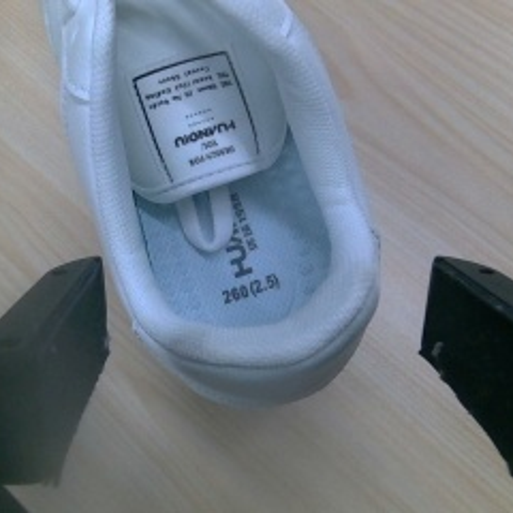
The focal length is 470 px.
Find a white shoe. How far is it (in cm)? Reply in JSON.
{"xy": [210, 140], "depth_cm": 15.7}
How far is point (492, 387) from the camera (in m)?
0.081
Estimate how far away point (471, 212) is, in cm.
21.8
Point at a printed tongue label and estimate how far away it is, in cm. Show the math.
Position in the image: (191, 97)
Edge pixels: (179, 63), (216, 172)
Span in pixels = √((216 - 179)² + (172 - 63)²) = 115 px
True span ≈ 4.0 cm
Depth = focal length · true span / span in pixels = 470 · 4.0 / 115 = 16.3 cm
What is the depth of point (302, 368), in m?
0.106
